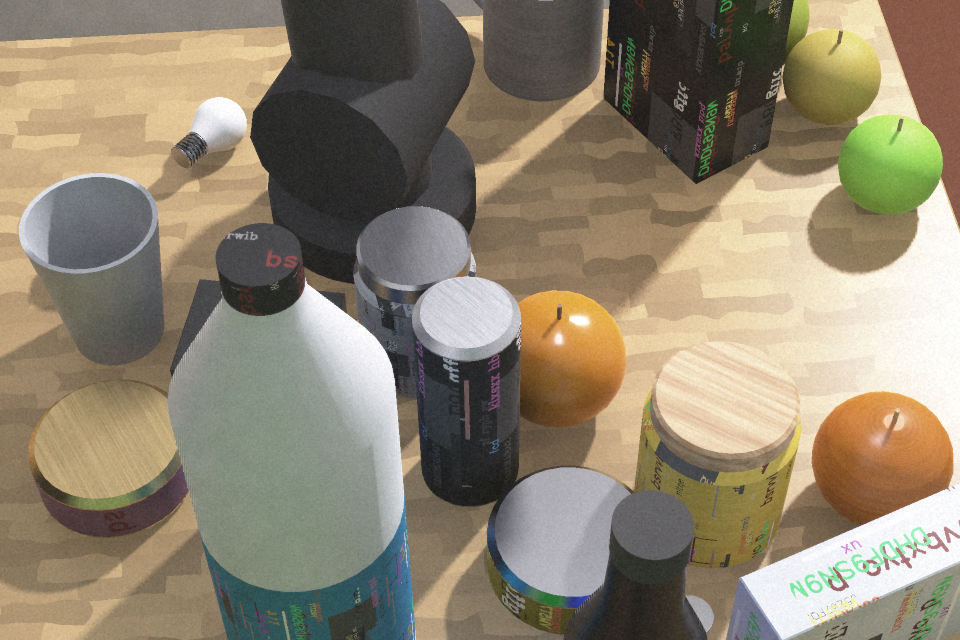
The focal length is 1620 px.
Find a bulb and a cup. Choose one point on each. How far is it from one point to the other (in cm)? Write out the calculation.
Bulb: at (211, 131), depth ~ 102.0 cm
Cup: at (93, 236), depth ~ 92.8 cm
Offset in the image plane ~ 8.8 cm
Depth offset = 102.0 - 92.8 = 9.2 cm
Total distance = sqrt(offset in the image plane**2 + depth offset**2) = sqrt(8.8**2 + 9.2**2) = 12.7 cm
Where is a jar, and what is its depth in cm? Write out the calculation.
Location: (722, 446)
Edge pixels: (640, 436), (791, 472)
Size in the image = sqrt((791 - 640)**2 + (472 - 436)**2) = 155 px
Physical size ~ 7.5 cm
Distance from the camera = focal length * physical size / size in the image = 1620 * 7.5 / 155 = 78.4 cm
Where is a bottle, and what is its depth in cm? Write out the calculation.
Location: (293, 455)
Edge pixels: (176, 444), (398, 426)
Size in the image = sqrt((398 - 176)**2 + (444 - 426)**2) = 223 px
Physical size ~ 8.5 cm
Distance from the camera = focal length * physical size / size in the image = 1620 * 8.5 / 223 = 61.7 cm
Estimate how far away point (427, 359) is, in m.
0.779
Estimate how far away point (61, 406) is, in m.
0.870
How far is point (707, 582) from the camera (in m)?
0.837
